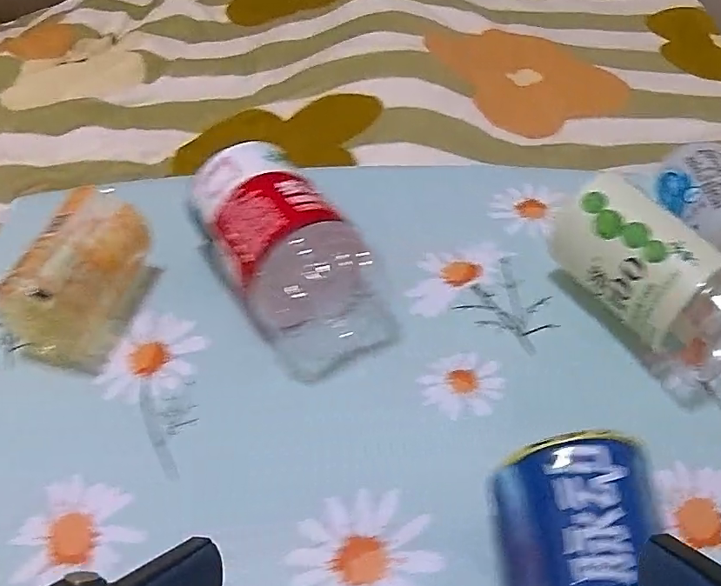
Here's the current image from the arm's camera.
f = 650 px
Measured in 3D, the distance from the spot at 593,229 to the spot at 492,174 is 5 inches.
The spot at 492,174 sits 16 inches from the camera.
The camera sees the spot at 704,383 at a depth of 12 inches.
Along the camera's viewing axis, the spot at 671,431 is 11 inches out.
